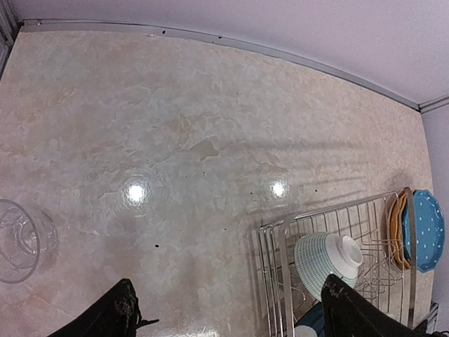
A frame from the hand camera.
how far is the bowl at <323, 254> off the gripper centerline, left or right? 0.122 m to the right
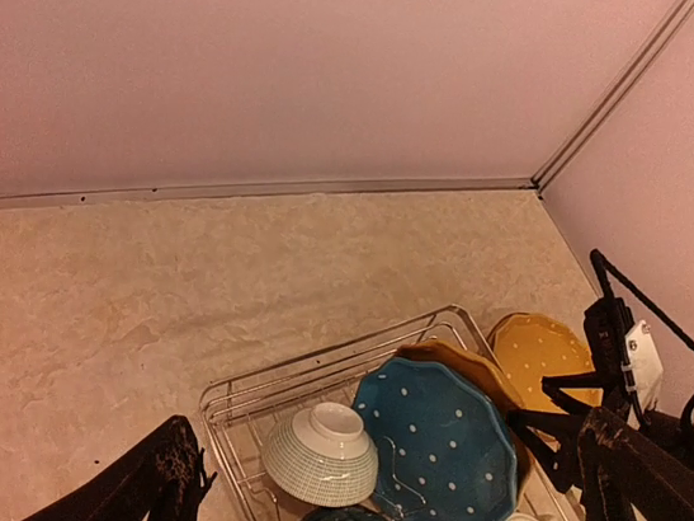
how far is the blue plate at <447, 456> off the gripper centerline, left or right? 0.056 m to the right
